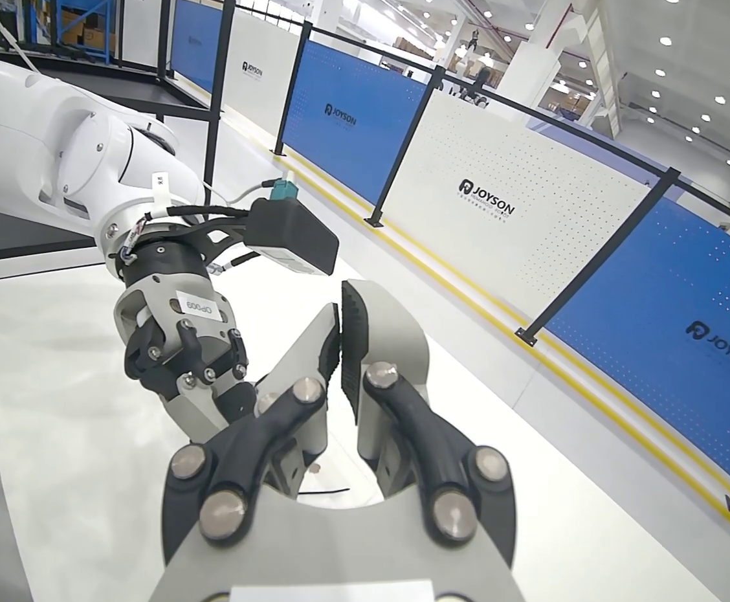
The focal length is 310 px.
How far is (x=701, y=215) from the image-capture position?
4.023 ft

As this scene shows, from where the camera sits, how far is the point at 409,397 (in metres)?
0.084

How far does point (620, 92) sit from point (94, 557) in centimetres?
772.2

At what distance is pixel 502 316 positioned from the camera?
1.690m

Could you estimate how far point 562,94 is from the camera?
4763 millimetres

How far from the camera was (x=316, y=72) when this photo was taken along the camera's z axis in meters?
1.629

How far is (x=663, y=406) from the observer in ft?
5.259

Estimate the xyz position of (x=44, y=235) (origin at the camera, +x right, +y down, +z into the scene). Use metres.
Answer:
(-0.744, -0.147, 0.664)

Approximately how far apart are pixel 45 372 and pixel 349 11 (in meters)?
5.492

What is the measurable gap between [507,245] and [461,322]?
0.466m

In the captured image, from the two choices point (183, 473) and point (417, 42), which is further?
point (417, 42)

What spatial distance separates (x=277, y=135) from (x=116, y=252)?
1.951 m

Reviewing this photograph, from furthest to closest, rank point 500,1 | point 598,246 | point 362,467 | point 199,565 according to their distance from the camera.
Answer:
point 500,1 > point 598,246 > point 362,467 > point 199,565

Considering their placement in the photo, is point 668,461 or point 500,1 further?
point 500,1

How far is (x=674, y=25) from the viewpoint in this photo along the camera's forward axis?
3.256 meters

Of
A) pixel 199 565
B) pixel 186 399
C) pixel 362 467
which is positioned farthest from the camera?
pixel 362 467

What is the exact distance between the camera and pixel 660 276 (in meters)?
1.358

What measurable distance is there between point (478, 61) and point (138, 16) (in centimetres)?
457.3

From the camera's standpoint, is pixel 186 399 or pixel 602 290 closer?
pixel 186 399

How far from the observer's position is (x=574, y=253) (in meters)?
1.481

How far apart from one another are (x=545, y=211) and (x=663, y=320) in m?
0.734

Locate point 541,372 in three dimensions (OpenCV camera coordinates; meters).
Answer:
(0.936, 0.378, 1.703)

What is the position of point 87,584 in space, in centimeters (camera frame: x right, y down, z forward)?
(-20.5, 21.2, 21.7)
